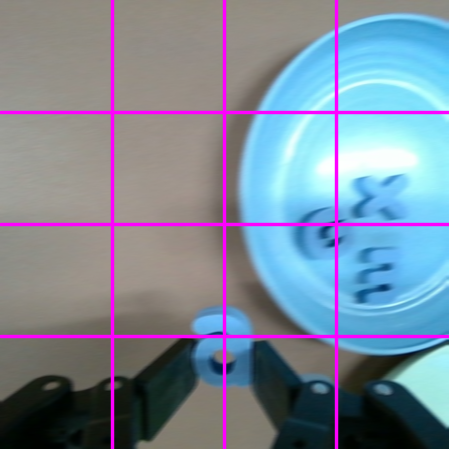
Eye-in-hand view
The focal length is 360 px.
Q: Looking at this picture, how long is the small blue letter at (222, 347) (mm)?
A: 33
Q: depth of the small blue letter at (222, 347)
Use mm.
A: 142
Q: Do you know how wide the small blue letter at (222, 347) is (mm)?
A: 22
